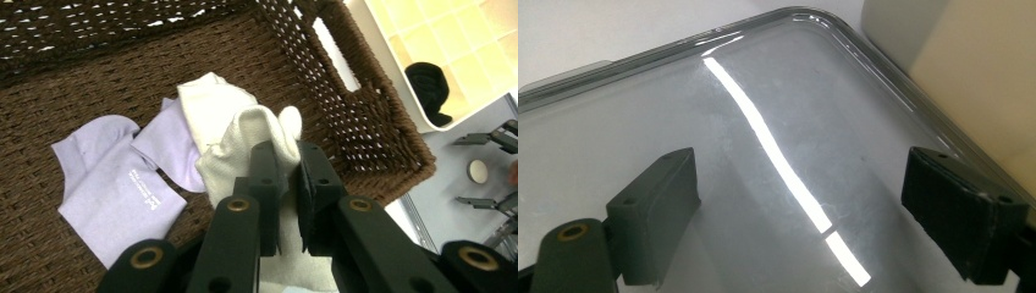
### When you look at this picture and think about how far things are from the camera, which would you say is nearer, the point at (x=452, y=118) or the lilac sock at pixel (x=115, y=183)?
Pretty sure it's the lilac sock at pixel (x=115, y=183).

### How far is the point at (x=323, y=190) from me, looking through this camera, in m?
Roughly 0.077 m.

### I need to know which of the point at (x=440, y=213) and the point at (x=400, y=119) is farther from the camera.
Probably the point at (x=440, y=213).

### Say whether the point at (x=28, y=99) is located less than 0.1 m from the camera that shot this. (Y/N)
N

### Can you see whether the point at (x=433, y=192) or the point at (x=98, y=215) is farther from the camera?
the point at (x=433, y=192)

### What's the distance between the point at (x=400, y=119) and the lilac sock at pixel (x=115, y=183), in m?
That's roughly 0.262 m.

